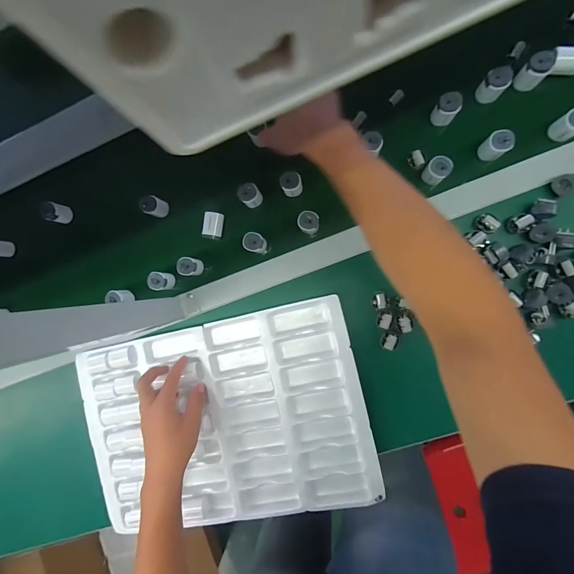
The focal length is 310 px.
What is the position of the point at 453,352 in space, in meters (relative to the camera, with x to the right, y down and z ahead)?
(0.134, 0.053, 0.257)

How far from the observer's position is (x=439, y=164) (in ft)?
1.443

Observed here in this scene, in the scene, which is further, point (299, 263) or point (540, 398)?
point (299, 263)

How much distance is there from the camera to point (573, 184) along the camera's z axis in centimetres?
42.5

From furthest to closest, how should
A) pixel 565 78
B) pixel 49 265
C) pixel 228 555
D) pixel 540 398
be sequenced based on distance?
pixel 228 555 → pixel 49 265 → pixel 565 78 → pixel 540 398

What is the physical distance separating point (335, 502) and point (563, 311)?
42.3 cm

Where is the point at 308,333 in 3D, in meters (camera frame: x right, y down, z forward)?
(0.031, 0.070, 0.465)

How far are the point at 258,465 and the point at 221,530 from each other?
112.3 cm

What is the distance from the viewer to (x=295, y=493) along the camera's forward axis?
1.590 feet

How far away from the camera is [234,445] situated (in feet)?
1.631

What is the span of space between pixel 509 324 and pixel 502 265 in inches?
9.29

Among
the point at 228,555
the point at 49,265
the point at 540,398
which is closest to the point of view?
the point at 540,398

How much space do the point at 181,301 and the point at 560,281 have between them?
1.802 feet

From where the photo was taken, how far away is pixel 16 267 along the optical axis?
0.578m

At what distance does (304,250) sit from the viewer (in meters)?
0.493

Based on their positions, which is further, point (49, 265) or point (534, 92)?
point (49, 265)

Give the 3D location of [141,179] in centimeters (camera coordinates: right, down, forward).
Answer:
(-25.1, -18.5, 52.7)

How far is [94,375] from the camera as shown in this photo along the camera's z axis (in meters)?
0.524

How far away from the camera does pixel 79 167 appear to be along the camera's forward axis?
541 mm

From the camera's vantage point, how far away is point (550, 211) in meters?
0.420

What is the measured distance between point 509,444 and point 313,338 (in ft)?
1.017

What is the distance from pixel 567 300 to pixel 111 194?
2.353 feet

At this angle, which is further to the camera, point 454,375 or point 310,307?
point 310,307
